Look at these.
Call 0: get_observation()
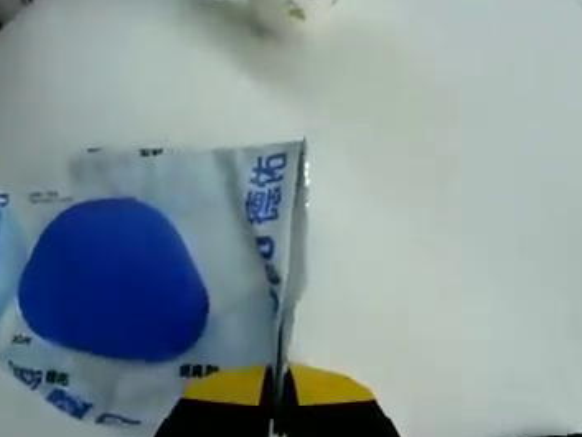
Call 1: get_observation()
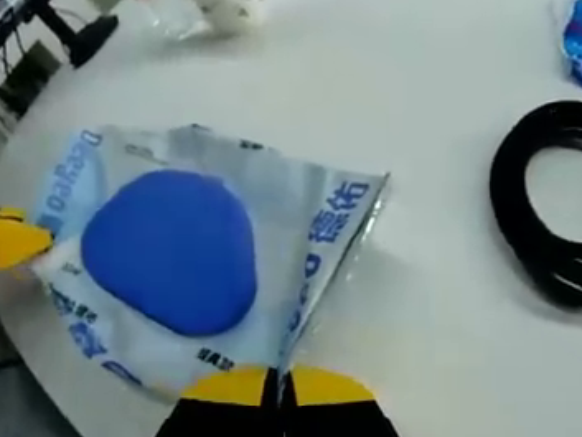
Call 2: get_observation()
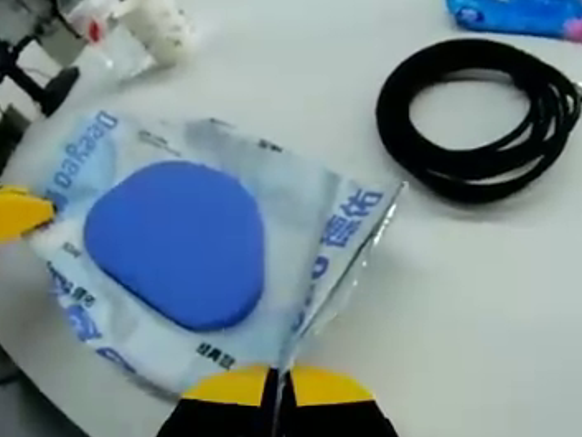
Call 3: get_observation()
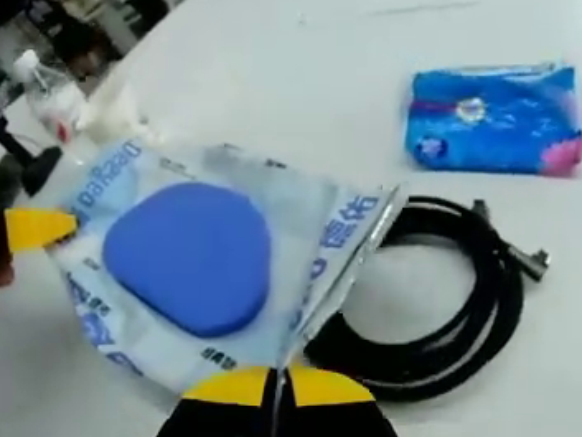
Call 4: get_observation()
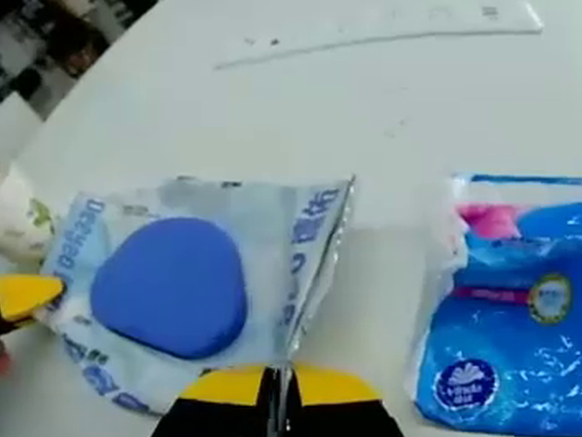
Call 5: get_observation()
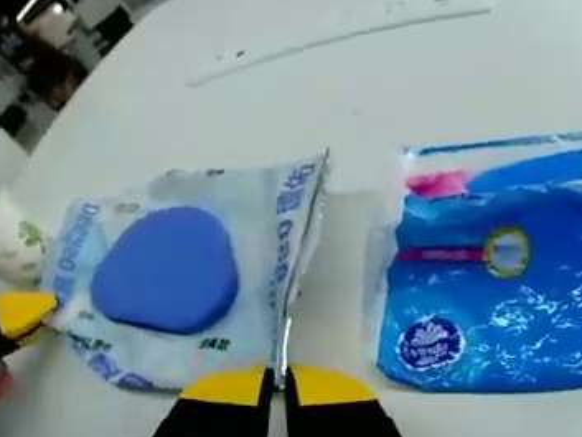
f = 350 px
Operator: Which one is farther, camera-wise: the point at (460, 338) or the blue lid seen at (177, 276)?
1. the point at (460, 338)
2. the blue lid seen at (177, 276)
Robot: 2. the blue lid seen at (177, 276)
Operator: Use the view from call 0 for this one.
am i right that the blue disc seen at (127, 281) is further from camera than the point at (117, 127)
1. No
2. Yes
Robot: 1. No
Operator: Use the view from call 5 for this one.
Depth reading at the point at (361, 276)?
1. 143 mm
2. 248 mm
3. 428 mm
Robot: 1. 143 mm
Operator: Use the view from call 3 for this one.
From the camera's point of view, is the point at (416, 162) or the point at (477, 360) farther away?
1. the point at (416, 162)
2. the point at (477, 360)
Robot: 1. the point at (416, 162)
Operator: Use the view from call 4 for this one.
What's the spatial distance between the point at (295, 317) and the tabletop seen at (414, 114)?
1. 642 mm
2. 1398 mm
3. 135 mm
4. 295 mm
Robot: 3. 135 mm
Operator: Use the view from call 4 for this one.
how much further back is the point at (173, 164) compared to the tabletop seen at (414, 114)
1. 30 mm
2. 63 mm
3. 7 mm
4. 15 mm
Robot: 2. 63 mm
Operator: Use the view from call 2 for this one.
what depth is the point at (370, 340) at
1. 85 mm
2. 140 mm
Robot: 2. 140 mm
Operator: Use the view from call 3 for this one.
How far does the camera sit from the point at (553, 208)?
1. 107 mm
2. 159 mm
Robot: 2. 159 mm
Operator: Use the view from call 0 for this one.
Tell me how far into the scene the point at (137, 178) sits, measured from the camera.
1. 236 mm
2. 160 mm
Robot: 2. 160 mm
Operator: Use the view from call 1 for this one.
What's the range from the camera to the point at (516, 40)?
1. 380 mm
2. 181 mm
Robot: 2. 181 mm
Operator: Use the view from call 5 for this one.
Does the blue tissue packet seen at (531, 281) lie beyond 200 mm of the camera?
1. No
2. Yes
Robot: 1. No
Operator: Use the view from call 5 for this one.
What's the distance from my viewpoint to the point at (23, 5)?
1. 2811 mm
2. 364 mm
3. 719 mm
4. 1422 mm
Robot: 1. 2811 mm
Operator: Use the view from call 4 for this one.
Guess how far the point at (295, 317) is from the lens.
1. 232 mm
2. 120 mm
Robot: 2. 120 mm
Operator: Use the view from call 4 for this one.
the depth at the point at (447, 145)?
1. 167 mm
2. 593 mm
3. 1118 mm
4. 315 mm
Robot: 1. 167 mm
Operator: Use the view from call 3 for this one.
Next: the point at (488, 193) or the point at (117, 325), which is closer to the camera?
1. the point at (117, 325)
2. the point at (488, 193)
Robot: 1. the point at (117, 325)
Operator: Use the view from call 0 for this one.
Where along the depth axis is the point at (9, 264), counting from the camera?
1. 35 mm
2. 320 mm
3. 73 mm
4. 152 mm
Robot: 4. 152 mm
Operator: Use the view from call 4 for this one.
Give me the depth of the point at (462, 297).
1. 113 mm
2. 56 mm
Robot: 1. 113 mm
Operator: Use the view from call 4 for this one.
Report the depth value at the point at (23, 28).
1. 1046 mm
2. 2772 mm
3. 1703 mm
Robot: 2. 2772 mm
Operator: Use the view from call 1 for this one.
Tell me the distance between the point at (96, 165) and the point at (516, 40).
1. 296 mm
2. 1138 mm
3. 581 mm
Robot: 1. 296 mm
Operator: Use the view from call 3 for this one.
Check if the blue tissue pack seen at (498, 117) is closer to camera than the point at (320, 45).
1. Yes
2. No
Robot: 1. Yes
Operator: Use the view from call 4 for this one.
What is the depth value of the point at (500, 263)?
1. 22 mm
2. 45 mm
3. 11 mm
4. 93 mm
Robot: 4. 93 mm
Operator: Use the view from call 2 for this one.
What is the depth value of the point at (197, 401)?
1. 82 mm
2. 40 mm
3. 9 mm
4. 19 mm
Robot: 1. 82 mm
